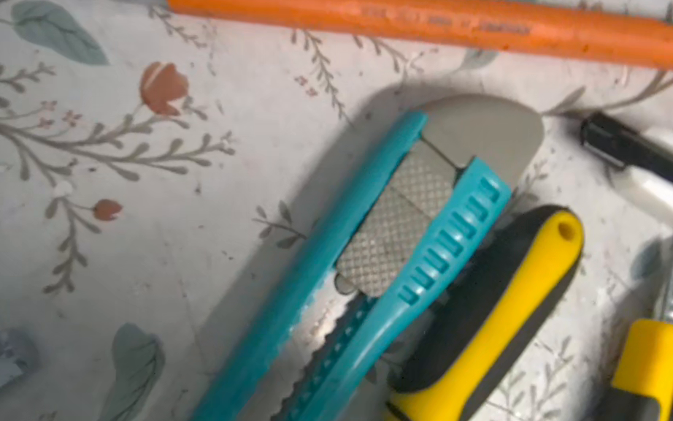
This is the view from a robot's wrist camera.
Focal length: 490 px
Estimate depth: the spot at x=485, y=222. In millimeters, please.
Around 121 mm
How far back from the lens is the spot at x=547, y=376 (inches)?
Around 5.4 in
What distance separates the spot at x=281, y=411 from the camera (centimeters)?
Around 11.3 cm
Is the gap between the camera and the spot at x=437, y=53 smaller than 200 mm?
Yes
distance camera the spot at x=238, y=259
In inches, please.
Around 4.8 in
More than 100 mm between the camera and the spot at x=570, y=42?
Yes
